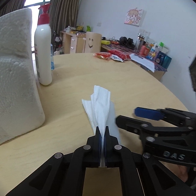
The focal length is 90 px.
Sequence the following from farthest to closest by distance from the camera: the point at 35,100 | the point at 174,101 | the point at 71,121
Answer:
the point at 174,101 > the point at 71,121 > the point at 35,100

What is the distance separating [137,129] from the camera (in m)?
0.098

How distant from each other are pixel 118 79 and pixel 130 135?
18.6 cm

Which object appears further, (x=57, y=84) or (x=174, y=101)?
(x=174, y=101)

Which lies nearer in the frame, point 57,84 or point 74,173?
point 74,173

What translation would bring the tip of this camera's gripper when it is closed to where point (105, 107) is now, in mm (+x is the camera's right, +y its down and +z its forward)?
(5, -31, -4)

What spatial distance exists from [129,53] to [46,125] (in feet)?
2.528

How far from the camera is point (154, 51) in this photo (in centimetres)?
76.0

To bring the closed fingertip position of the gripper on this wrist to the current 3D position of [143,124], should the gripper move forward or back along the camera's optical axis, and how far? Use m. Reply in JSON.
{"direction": "back", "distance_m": 0.032}

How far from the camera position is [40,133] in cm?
11.7

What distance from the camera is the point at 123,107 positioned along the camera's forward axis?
0.639ft

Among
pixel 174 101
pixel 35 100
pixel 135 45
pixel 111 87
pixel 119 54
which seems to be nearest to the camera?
pixel 35 100

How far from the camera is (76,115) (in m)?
0.157

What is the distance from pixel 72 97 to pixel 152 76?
0.399 metres

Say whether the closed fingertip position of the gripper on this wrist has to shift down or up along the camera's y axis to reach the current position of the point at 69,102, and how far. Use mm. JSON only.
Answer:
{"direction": "up", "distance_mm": 36}

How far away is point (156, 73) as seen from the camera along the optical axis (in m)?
0.689

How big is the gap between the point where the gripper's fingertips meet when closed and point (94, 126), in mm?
11

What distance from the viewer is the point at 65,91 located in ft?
0.651

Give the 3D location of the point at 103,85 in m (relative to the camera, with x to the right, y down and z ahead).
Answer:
(0.015, -0.032, 0.241)

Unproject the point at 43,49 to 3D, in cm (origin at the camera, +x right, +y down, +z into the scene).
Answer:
(-10.8, -9.9, 14.3)

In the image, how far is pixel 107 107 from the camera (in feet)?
0.412

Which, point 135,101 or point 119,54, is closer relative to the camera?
point 135,101

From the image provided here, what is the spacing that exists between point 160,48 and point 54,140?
1.127 metres

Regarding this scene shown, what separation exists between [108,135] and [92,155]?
0.031m

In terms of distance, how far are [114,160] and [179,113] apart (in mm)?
137

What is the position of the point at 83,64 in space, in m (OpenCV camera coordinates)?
(-0.052, -0.123, 0.323)

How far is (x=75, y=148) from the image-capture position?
114 millimetres
